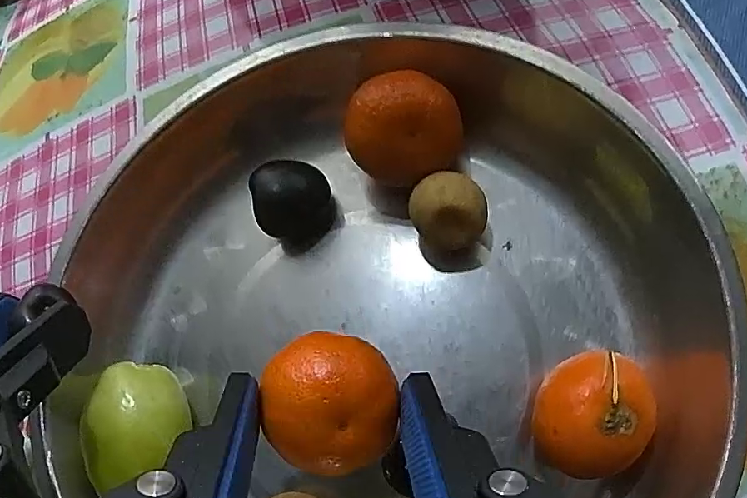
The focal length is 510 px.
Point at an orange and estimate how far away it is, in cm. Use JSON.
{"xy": [328, 389], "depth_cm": 11.3}
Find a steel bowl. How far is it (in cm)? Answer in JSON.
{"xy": [606, 246], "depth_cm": 15.1}
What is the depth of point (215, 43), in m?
0.236
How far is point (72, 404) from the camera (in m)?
0.166
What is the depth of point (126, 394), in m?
0.150
